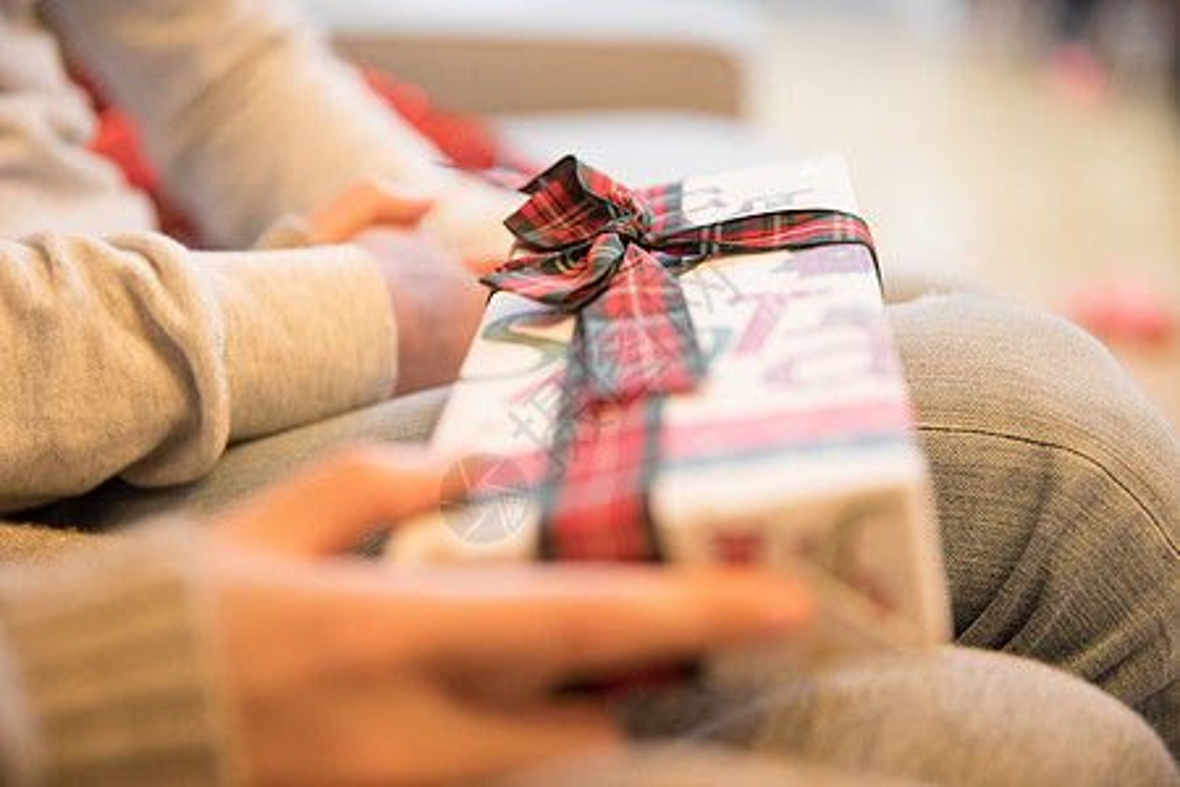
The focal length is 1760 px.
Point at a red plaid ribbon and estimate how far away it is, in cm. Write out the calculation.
Location: (625, 337)
Edge pixels: (572, 557), (662, 190)
Size in pixels = √((662 - 572)² + (557 - 190)²) = 378 px
Actual size ≈ 14.9 cm
Depth = focal length × actual size / size in pixels = 1760 × 14.9 / 378 = 69.4 cm
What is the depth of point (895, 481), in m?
0.575
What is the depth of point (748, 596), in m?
0.568
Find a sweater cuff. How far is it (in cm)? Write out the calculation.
Location: (302, 334)
Edge pixels: (289, 250), (313, 421)
Size in pixels = √((313 - 289)² + (421 - 250)²) = 173 px
Actual size ≈ 7.7 cm
Depth = focal length × actual size / size in pixels = 1760 × 7.7 / 173 = 78.3 cm
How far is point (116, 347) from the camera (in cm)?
73.1
